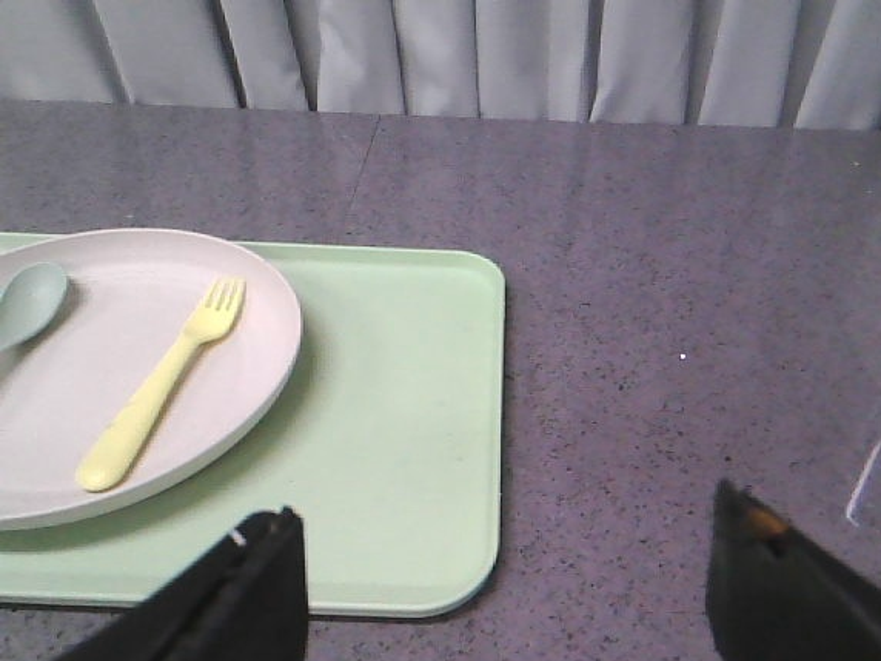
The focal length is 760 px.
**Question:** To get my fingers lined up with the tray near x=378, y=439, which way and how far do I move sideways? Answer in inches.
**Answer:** 2.4 left

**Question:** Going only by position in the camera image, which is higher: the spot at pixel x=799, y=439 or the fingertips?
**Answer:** the spot at pixel x=799, y=439

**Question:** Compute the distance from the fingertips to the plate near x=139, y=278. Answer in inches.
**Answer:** 17.4

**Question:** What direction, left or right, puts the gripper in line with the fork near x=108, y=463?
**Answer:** left

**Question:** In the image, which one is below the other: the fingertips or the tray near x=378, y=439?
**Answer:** the fingertips

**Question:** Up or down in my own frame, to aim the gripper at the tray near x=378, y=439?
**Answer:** down

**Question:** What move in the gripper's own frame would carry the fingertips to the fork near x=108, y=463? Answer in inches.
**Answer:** 7.5 left, 4.4 down, 9.2 forward

